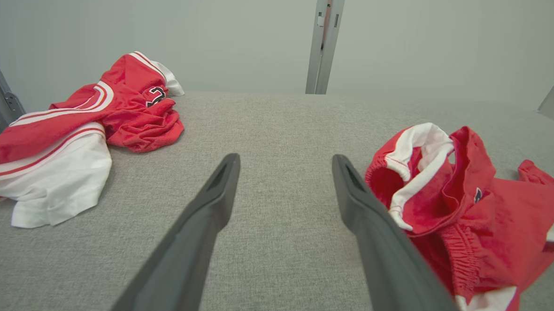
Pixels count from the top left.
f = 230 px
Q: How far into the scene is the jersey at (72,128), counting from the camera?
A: 24.1 cm.
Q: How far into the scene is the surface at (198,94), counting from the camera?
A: 44.6 cm.
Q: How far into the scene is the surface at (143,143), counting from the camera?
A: 26.6 cm.
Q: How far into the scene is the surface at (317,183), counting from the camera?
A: 25.0 cm.
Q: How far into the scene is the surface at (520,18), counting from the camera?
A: 68.1 cm.
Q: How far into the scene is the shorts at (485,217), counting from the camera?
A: 17.4 cm.
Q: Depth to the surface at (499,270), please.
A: Around 15.0 cm.
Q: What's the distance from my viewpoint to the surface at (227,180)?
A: I'd say 8.8 cm.
